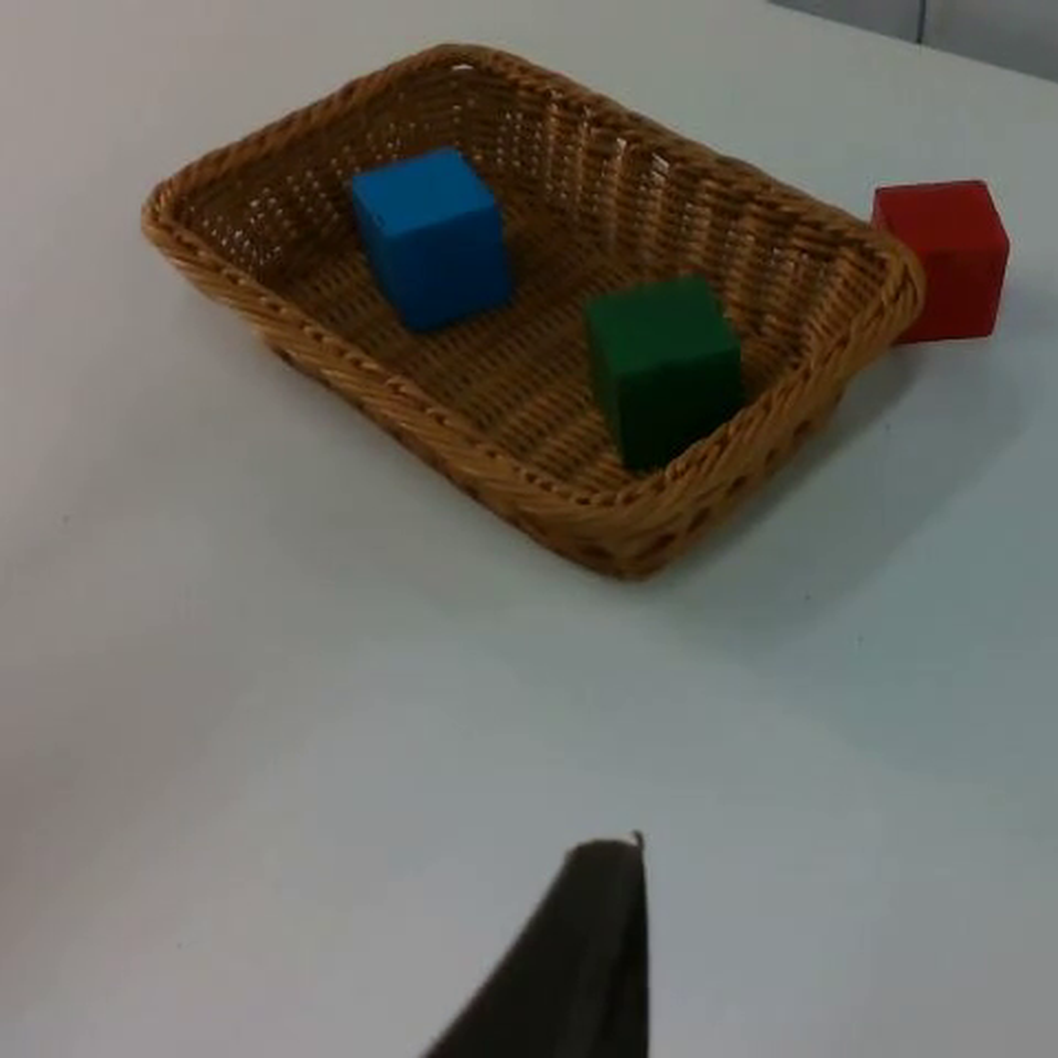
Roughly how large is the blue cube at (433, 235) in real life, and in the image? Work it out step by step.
Actual span: about 6.9 cm
Edge pixels: (410, 160), (459, 318)
Apparent span = sqrt((459 - 410)^2 + (318 - 160)^2) = 165 px
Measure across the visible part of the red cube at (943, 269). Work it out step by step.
Actual span: about 6.7 cm
Edge pixels: (937, 183), (948, 339)
Apparent span = sqrt((948 - 937)^2 + (339 - 183)^2) = 156 px
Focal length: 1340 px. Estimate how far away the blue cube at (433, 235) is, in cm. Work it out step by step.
Depth = focal length * actual span / apparent span = 1340 * 6.9 / 165 = 56.0 cm
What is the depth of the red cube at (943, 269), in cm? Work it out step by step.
Depth = focal length * actual span / apparent span = 1340 * 6.7 / 156 = 57.6 cm
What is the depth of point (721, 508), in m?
0.509
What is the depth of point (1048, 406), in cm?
56.7
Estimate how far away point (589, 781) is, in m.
0.450
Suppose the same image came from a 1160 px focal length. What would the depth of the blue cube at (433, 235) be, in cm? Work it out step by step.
Depth = focal length * actual span / apparent span = 1160 * 6.9 / 165 = 48.5 cm
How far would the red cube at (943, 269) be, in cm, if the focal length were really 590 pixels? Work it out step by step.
Depth = focal length * actual span / apparent span = 590 * 6.7 / 156 = 25.3 cm
